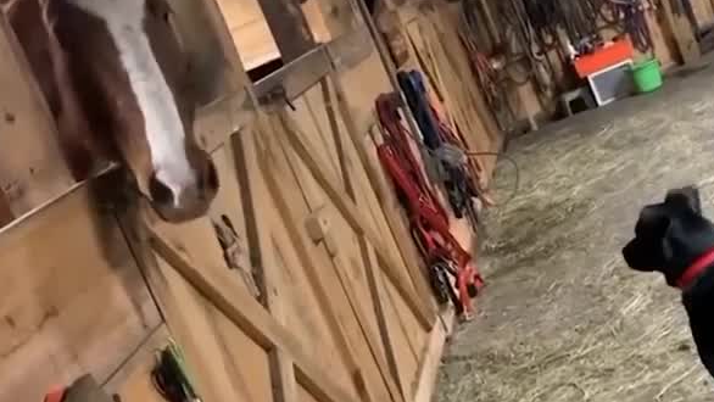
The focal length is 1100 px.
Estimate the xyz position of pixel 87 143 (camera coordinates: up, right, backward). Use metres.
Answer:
(0.12, -0.54, -2.32)

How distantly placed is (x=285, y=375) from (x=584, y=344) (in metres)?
1.35

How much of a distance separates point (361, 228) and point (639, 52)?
5350mm

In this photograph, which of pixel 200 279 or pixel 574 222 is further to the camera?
pixel 574 222

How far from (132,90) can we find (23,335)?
21.4 inches

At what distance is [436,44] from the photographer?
7.51 metres

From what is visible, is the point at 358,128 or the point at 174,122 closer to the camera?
the point at 174,122

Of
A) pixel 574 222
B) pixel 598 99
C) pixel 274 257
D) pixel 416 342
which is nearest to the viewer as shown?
pixel 274 257

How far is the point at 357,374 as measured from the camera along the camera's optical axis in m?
3.33

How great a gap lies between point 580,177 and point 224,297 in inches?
151

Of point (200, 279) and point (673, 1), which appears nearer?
point (200, 279)

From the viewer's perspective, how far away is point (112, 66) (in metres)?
2.21

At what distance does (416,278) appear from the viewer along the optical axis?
4.47 meters

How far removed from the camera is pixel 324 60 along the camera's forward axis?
447cm

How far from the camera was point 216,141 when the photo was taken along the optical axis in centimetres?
295

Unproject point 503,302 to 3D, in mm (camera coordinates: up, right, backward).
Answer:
(-428, 616, -4584)

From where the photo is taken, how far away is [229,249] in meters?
2.84

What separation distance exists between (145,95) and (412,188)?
8.44 feet

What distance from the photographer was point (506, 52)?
8.78m

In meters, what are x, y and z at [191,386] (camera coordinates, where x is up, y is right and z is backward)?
(-0.38, -0.33, -2.27)

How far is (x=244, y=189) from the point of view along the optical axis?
3.09 metres

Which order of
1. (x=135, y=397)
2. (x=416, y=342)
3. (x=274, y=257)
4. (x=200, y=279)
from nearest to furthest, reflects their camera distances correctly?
(x=135, y=397), (x=200, y=279), (x=274, y=257), (x=416, y=342)

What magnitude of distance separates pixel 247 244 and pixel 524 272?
2.11 m
